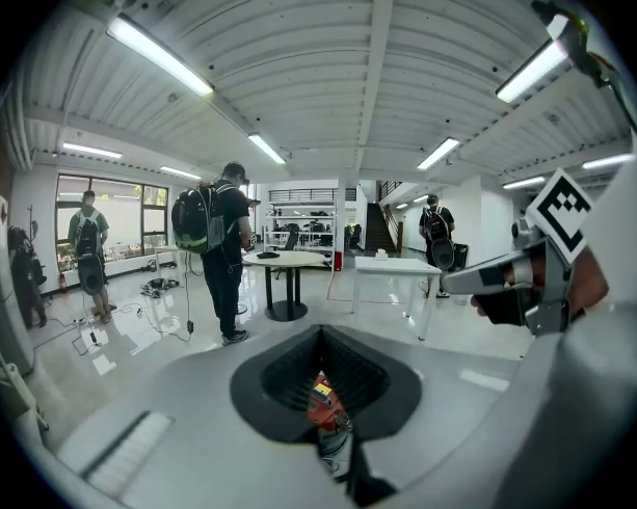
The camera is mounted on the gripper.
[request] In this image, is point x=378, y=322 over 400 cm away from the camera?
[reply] nope
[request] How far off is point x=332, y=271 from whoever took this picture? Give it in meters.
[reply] approx. 3.716 m
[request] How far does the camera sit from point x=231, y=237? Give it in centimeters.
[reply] approx. 106.4 cm
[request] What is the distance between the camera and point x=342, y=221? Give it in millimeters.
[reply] approx. 4012 mm
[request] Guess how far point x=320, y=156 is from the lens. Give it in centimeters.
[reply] approx. 316.5 cm
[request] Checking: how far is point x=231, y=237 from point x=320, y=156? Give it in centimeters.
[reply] approx. 302.2 cm
